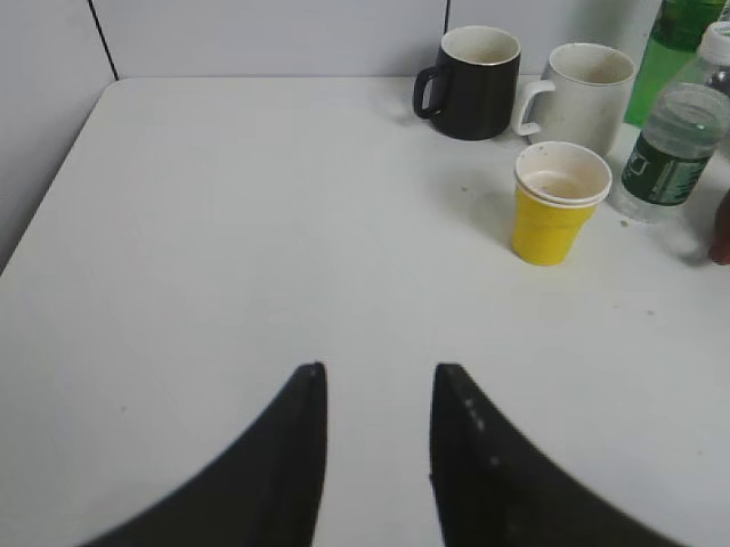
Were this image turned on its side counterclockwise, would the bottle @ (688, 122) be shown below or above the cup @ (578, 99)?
above

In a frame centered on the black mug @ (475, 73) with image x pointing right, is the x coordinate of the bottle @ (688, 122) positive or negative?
positive

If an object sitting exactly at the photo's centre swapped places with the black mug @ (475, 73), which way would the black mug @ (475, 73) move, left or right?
left

